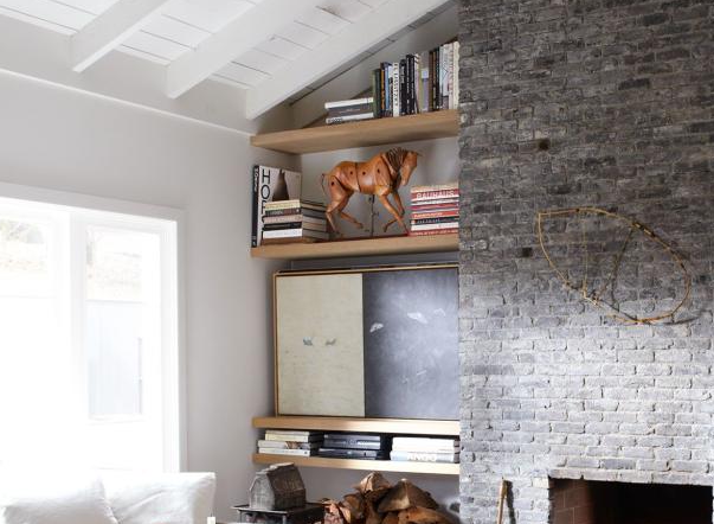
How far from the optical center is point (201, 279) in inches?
220

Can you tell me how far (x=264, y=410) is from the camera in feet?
19.5

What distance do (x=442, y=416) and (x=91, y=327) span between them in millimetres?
1732

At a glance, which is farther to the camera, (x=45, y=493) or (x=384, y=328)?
(x=384, y=328)

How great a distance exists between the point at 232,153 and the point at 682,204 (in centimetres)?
248

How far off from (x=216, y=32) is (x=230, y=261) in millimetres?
1215

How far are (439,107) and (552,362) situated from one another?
4.71ft

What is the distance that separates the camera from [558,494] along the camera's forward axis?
4.89 meters

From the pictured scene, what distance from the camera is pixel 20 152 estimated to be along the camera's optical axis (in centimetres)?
475

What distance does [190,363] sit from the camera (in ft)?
18.0

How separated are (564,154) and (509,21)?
28.1 inches

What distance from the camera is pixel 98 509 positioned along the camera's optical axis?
4.42 m

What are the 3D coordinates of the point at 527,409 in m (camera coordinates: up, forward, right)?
(-0.69, 4.90, 0.80)

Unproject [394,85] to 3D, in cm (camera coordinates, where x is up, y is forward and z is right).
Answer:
(90, 550, 20)

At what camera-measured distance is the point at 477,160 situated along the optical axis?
16.8ft

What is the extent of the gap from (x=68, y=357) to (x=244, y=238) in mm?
1246

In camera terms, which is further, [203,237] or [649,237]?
[203,237]

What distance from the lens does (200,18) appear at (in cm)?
512

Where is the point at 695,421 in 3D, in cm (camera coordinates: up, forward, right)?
(-69, 444, 147)

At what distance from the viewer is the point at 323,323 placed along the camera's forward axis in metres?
5.76

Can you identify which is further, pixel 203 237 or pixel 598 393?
pixel 203 237
